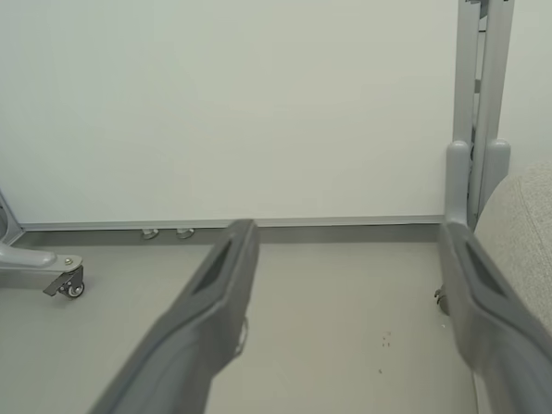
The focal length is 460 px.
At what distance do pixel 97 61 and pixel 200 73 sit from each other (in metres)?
0.19

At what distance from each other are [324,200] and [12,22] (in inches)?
26.00

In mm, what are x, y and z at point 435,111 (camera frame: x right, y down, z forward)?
(289, -173, 790)

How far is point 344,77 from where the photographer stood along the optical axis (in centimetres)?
79.5

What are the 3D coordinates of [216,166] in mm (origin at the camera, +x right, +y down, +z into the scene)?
(-118, -83, 948)

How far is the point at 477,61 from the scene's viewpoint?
2.402 ft

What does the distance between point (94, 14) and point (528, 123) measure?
2.582ft

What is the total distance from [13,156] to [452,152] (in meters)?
0.92

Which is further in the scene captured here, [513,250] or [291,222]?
[291,222]

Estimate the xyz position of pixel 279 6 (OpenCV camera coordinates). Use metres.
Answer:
(0.008, -0.329, 0.758)

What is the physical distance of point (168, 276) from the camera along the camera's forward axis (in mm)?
1023

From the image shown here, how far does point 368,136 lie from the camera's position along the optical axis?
0.84 meters

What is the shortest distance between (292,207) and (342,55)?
331 millimetres

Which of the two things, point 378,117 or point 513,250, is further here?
point 378,117

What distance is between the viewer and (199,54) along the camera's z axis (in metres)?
0.83

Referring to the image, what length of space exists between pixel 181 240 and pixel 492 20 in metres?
0.82

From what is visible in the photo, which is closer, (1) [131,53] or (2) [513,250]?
(2) [513,250]

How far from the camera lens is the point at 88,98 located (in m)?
0.93

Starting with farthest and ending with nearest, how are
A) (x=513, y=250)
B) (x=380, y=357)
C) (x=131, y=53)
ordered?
(x=131, y=53) > (x=380, y=357) > (x=513, y=250)

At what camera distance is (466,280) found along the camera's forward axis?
0.283 ft

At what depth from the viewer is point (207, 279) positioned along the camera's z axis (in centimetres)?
9.7

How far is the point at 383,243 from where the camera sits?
3.255ft

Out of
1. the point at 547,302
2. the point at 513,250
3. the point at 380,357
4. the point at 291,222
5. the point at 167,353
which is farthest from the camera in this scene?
the point at 291,222
